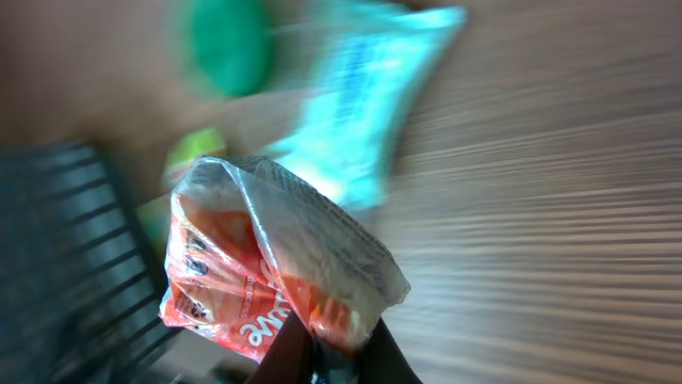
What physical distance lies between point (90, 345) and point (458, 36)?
532 millimetres

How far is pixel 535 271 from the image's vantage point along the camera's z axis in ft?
0.692

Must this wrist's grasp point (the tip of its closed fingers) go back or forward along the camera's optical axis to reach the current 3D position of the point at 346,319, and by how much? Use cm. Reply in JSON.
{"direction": "back", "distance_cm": 2.0}

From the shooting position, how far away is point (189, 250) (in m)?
0.100

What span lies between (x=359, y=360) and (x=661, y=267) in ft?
0.622

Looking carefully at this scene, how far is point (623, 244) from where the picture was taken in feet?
0.594

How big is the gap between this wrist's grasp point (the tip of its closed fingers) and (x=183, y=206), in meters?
0.052

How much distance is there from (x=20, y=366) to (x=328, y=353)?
19.16 inches

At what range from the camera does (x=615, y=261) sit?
0.609ft

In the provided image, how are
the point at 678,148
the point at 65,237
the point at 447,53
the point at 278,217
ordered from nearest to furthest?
the point at 278,217, the point at 678,148, the point at 447,53, the point at 65,237

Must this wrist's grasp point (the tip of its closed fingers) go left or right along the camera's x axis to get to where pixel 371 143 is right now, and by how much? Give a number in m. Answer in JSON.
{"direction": "right", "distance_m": 0.021}

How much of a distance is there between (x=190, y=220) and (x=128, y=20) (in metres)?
0.371

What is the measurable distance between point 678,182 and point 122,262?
22.52 inches

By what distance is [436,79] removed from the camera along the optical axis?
20.7 cm

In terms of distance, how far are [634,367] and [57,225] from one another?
571 millimetres

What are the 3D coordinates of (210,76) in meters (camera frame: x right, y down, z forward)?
(-0.072, -0.065, 0.195)

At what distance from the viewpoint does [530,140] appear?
19.0 cm

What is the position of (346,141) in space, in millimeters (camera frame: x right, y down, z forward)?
(6, -30, 215)

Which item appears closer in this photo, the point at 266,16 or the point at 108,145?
the point at 266,16

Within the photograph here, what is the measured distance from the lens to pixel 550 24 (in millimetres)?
168

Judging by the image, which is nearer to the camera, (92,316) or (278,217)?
(278,217)

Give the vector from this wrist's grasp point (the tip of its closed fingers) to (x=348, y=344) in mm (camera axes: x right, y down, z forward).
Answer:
(3, -2, -22)

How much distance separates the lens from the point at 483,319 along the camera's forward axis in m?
0.241

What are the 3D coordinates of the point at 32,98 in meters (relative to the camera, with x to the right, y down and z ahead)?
(-0.525, -0.158, 0.588)

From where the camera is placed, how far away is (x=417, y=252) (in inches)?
9.98

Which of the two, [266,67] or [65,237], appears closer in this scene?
[266,67]

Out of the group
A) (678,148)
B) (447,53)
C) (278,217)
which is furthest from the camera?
(447,53)
